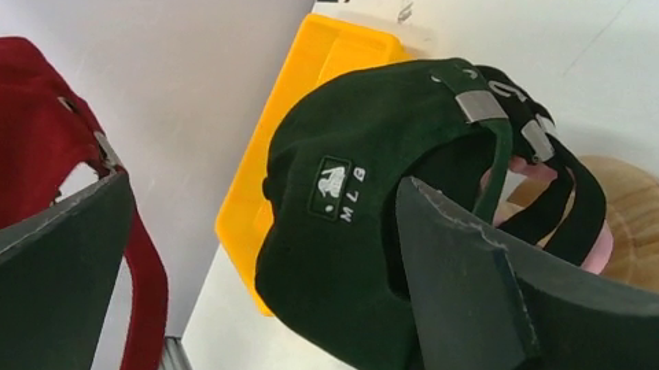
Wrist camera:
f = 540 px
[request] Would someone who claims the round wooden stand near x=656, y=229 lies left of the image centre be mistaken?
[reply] yes
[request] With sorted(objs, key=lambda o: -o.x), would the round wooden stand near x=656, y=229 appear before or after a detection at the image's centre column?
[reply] before
